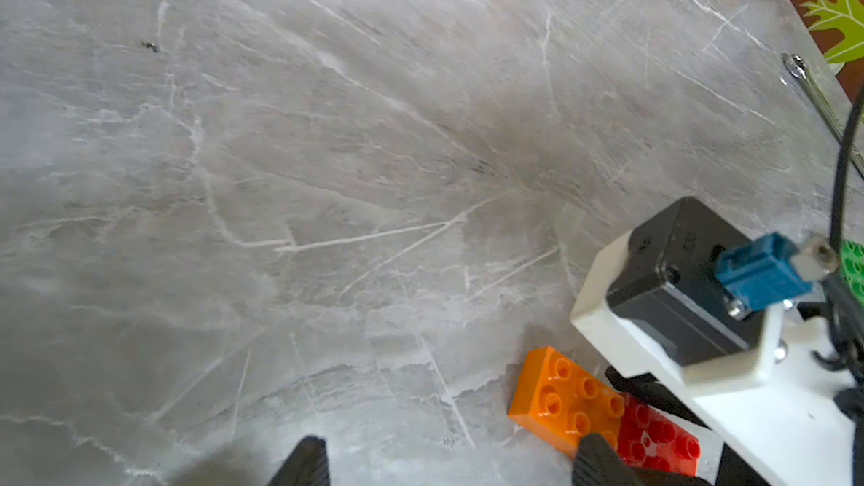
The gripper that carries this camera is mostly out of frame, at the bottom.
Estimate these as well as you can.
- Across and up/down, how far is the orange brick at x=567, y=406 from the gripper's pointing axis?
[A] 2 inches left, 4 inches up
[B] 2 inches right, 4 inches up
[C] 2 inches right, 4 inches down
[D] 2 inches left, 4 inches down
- [C]
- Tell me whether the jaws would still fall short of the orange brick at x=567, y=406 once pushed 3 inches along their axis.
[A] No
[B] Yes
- [B]
